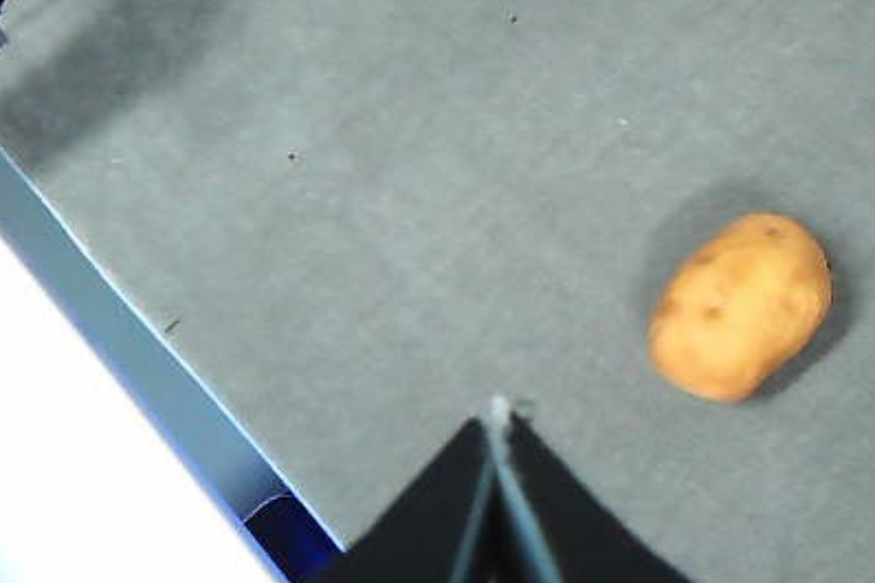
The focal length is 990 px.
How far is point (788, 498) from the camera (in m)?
0.442
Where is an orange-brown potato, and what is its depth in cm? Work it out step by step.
Position in the image: (748, 298)
Edge pixels: (668, 380), (812, 235)
Span in the image = √((812 - 668)² + (380 - 235)²) = 204 px
Actual span ≈ 9.0 cm
Distance from the camera = focal length · actual span / span in the image = 990 · 9.0 / 204 = 43.7 cm
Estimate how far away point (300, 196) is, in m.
0.530
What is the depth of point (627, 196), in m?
0.504
